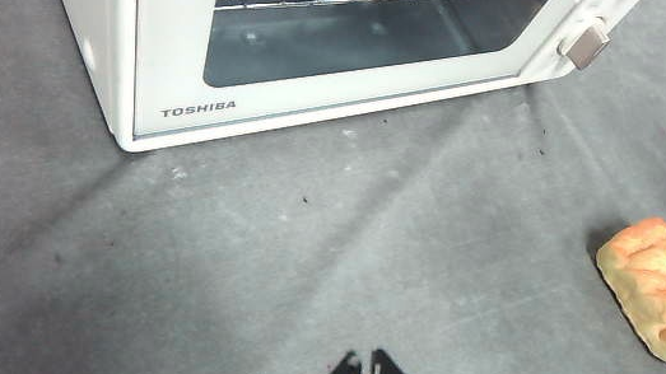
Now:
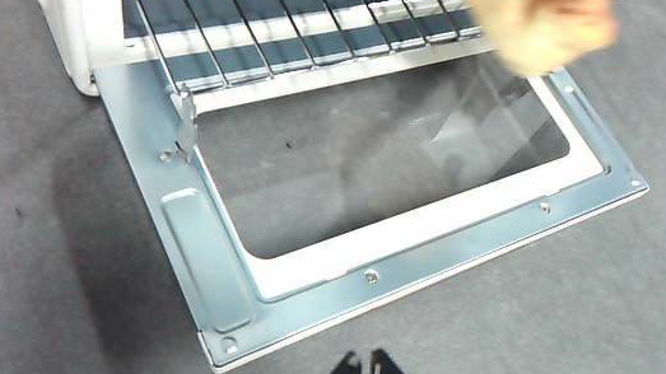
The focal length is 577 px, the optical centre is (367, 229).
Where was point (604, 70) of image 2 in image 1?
[595, 132]
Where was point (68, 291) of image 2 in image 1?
[101, 335]
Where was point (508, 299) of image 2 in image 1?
[504, 351]
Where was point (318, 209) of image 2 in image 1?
[332, 261]
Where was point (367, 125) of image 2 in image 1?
[377, 181]
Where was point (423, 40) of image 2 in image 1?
moved
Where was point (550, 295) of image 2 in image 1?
[543, 348]
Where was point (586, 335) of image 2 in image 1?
out of view
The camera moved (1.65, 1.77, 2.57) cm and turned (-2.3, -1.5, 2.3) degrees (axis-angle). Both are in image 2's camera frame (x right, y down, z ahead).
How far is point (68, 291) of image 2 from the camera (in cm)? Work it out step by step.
In image 1: (101, 335)
Lens distortion: small
Without the rotation = (101, 335) rotated by (2.3, 1.5, -2.3) degrees = (125, 320)
Parallax in x = 125 - 68 = 57 px
Pixels from centre = 125 - 367 = -242 px
Depth = (focal length * move right - pixels from centre * move ahead) / parallax = (577 * 1.65 - (-242) * 2.57) / 57 = (952.05 - (-621.94)) / 57 = 1573.99 / 57 = 27.6 cm
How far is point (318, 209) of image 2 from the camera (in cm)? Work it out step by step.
In image 1: (332, 261)
Lens distortion: small
Without the rotation = (332, 261) rotated by (2.3, 1.5, -2.3) degrees = (348, 239)
Parallax in x = 348 - 318 = 30 px
Pixels from centre = 348 - 367 = -19 px
Depth = (focal length * move right - pixels from centre * move ahead) / parallax = (577 * 1.65 - (-19) * 2.57) / 30 = (952.05 - (-48.83)) / 30 = 1000.88 / 30 = 33.4 cm
